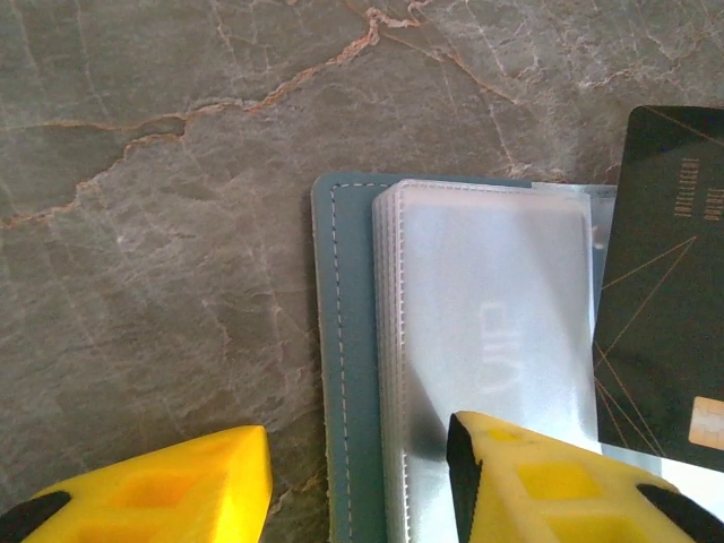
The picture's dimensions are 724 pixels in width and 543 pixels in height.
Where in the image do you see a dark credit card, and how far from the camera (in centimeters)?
[668, 294], 10.5 centimeters

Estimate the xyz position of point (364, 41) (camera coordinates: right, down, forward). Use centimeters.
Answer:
(0.2, -5.7, 10.8)

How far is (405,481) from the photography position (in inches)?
3.71

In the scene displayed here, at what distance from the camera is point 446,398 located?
9.8cm

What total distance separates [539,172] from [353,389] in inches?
3.07

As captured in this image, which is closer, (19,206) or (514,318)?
(19,206)

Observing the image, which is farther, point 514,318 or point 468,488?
point 514,318

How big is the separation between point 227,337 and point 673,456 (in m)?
0.106

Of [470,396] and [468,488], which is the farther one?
[470,396]

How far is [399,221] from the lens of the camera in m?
0.096

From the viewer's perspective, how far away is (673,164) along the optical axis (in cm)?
10.7

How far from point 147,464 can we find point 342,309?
0.047m

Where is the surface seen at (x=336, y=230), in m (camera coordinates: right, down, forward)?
(-0.004, -0.010, 0.100)

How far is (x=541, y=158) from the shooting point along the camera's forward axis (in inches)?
4.85

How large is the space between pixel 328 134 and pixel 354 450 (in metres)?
0.072

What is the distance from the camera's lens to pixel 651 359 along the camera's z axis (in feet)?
0.349

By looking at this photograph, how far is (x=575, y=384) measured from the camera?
111 mm

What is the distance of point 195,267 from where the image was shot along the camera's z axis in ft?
0.299
